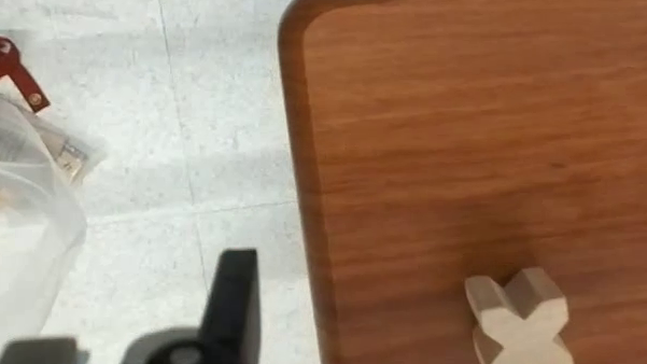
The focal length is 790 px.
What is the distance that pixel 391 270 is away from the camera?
239 mm

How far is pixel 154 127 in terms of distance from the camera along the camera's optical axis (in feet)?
3.26

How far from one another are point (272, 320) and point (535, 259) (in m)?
0.84

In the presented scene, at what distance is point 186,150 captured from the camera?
3.284ft

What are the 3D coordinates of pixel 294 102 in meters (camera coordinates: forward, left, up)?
(0.229, 0.008, 0.023)

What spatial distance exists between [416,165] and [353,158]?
0.060 feet

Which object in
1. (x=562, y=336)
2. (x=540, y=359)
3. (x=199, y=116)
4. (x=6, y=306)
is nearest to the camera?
(x=540, y=359)

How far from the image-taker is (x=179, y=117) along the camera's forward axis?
3.252 feet

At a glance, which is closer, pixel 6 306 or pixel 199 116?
pixel 6 306

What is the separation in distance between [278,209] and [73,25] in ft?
1.10

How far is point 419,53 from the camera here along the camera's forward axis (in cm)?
22.3

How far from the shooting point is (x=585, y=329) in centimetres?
24.2

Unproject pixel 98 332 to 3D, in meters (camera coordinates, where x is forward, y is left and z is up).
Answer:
(1.060, 0.300, -0.201)

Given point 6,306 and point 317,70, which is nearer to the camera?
point 317,70

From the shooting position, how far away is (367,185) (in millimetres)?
232

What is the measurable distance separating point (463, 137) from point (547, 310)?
5.4cm

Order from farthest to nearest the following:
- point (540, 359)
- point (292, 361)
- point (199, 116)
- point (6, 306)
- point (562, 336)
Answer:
point (292, 361) → point (199, 116) → point (6, 306) → point (562, 336) → point (540, 359)

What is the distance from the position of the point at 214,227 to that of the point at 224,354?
0.92 m

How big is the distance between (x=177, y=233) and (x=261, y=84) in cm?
22.3

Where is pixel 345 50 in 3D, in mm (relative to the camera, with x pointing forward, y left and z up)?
(223, -6, 37)

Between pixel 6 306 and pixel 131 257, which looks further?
pixel 131 257

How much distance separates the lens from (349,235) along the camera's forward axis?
236 millimetres

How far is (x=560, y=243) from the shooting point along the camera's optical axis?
0.24 meters
